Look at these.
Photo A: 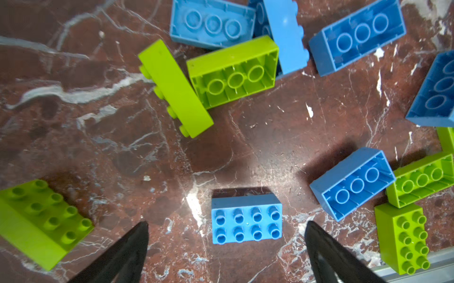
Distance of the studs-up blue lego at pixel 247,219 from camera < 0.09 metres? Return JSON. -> {"result": false}
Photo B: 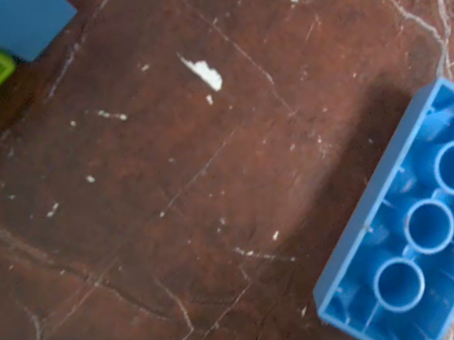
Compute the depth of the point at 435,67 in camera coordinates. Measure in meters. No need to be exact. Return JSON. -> {"result_m": 0.12}
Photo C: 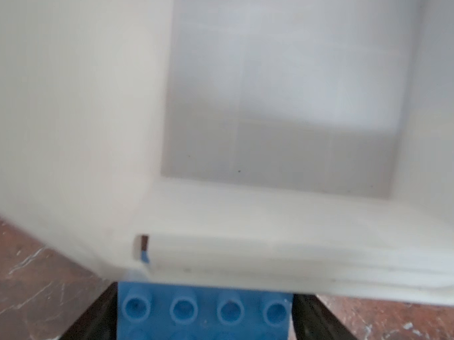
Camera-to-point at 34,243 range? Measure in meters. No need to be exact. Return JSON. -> {"result_m": 0.09}
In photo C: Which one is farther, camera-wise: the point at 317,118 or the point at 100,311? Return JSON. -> {"result": "point at 317,118"}
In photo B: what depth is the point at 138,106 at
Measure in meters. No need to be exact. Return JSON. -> {"result_m": 0.13}
